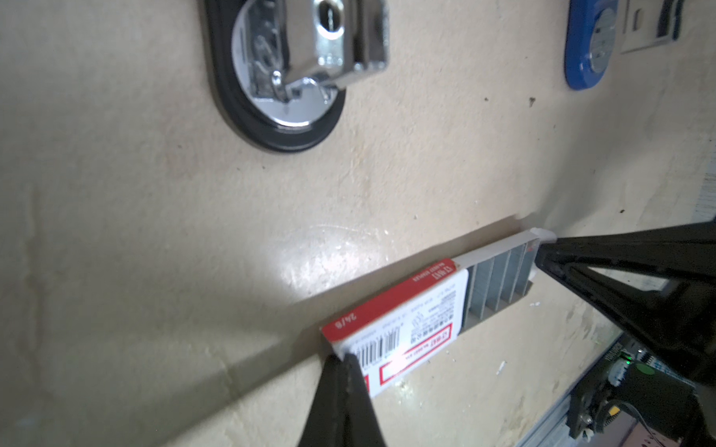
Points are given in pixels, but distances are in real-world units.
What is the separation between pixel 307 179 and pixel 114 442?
9.1 cm

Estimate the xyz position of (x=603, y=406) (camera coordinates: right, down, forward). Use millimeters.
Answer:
(290, 203, 339)

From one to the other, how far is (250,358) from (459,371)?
0.134 m

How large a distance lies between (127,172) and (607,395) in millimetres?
493

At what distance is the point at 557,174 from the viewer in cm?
17.7

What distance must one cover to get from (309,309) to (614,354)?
0.447 metres

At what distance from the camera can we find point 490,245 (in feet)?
0.477

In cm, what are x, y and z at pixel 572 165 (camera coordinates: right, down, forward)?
(14.3, -3.7, 18.6)

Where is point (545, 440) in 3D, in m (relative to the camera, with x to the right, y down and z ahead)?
(0.199, 0.217, 0.301)

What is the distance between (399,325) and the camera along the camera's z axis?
10.7 centimetres

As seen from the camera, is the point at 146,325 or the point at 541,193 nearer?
the point at 146,325

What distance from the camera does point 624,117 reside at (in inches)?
8.43

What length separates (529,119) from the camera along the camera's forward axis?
14.6 centimetres

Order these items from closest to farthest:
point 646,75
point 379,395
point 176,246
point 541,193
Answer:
point 176,246 → point 379,395 → point 541,193 → point 646,75

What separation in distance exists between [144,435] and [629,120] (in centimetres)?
33.9

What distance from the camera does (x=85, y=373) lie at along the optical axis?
0.065 m

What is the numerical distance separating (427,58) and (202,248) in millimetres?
100

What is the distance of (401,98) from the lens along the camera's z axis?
0.098 m

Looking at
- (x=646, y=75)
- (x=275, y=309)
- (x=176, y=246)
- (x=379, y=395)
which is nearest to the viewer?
(x=176, y=246)

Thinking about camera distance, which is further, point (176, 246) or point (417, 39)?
point (417, 39)

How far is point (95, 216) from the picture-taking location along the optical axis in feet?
0.193

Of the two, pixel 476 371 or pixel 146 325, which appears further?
pixel 476 371

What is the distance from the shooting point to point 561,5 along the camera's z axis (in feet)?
0.452
